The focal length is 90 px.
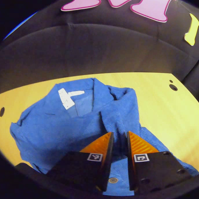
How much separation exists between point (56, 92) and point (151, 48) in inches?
16.19

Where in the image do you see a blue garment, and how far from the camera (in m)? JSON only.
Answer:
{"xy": [57, 124], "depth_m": 0.221}

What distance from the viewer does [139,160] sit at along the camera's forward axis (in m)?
0.060

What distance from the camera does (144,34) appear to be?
219mm

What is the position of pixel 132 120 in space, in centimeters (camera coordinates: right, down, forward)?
(7.9, 5.8, 20.9)

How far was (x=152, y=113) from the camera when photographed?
0.848 ft

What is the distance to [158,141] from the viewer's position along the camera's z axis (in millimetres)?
170

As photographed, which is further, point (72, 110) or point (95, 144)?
point (72, 110)

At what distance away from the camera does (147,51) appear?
0.958 feet

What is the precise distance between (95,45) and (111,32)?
74 mm

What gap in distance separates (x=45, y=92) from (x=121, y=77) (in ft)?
1.064

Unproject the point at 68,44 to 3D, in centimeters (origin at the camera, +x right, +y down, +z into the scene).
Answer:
(-11.3, -19.7, 24.0)

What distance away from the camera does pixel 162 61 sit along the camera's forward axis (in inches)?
13.71

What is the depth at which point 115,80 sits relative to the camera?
36.5 centimetres

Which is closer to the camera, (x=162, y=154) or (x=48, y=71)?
(x=162, y=154)

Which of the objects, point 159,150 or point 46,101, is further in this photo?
point 46,101

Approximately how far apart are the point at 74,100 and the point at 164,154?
0.873 ft

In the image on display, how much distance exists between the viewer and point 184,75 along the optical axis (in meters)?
0.476

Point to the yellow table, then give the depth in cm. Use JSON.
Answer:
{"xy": [181, 115], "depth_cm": 24.2}
